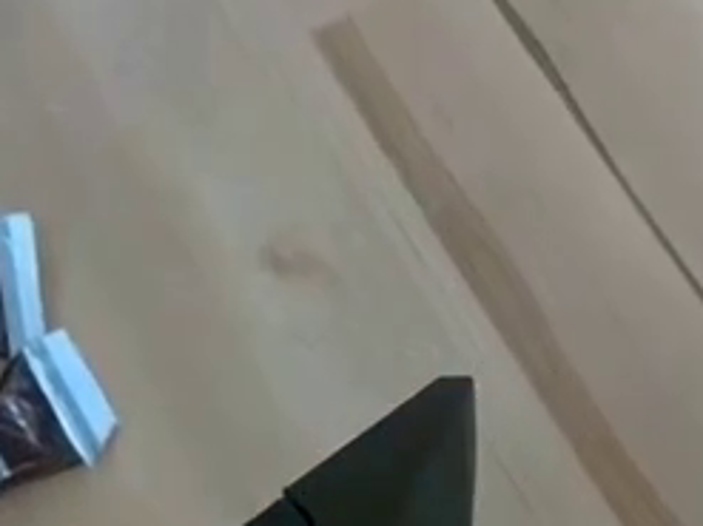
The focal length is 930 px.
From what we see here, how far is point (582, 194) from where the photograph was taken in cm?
21.6

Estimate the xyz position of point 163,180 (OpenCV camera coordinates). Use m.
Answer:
(-0.043, -0.020, 0.236)

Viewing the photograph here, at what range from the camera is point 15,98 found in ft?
0.813

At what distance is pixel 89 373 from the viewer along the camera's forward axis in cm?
22.7

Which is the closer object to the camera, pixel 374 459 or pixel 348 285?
pixel 374 459

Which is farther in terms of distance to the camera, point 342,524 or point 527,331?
point 527,331

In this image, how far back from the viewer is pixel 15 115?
0.810 ft

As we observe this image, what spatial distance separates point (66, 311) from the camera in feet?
0.764

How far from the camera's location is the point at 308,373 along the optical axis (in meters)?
0.219

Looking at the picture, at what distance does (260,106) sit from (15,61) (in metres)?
0.061

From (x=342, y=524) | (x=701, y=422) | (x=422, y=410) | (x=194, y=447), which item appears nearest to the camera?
(x=342, y=524)

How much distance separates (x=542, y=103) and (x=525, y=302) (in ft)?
0.163

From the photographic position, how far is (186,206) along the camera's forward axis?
234 millimetres

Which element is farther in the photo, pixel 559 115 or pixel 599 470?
pixel 559 115

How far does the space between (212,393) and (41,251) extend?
0.053 meters

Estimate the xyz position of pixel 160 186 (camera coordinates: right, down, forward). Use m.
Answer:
(-0.043, -0.018, 0.236)

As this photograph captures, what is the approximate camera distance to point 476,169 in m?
0.223

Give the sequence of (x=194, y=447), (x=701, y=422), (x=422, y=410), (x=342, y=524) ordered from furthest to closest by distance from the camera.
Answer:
(x=194, y=447)
(x=701, y=422)
(x=422, y=410)
(x=342, y=524)

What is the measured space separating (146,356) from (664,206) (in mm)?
125

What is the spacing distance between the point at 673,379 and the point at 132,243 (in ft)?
0.427

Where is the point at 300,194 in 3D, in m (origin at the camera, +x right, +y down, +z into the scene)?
(-0.011, -0.016, 0.229)

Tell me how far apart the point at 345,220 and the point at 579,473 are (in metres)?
0.080

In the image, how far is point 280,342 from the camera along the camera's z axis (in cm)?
22.2
